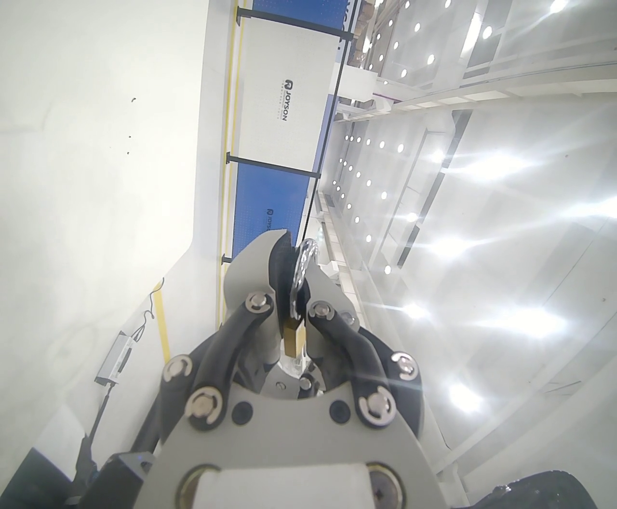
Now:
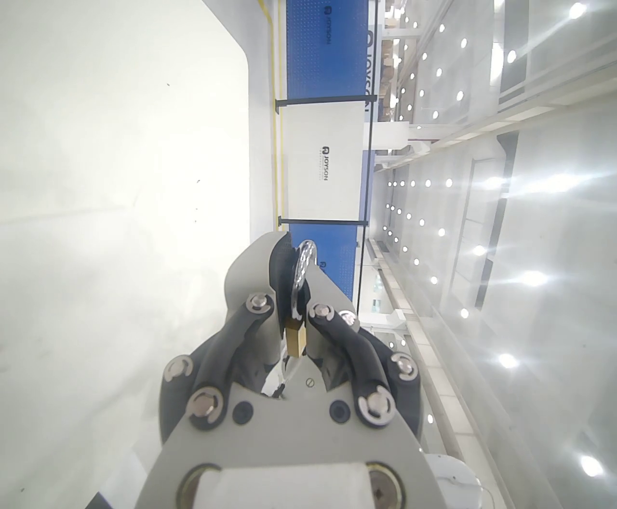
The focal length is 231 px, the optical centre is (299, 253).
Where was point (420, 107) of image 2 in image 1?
[391, 60]
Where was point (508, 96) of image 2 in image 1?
[473, 72]
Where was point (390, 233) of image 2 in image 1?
[338, 188]
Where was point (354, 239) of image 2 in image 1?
[304, 190]
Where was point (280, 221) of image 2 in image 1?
[229, 157]
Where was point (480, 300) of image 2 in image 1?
[402, 259]
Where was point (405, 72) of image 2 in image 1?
[385, 16]
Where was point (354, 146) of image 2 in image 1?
[320, 87]
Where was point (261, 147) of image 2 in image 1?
[213, 63]
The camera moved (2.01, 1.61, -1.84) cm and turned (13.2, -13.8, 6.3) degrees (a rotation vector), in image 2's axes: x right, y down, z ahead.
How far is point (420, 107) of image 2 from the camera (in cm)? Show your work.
Match in image 1: (391, 60)
Lens distortion: too large to triangulate
Depth ≈ 634.0 cm
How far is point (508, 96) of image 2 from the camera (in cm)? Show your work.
Match in image 1: (473, 72)
Lens distortion: too large to triangulate
Depth ≈ 368.2 cm
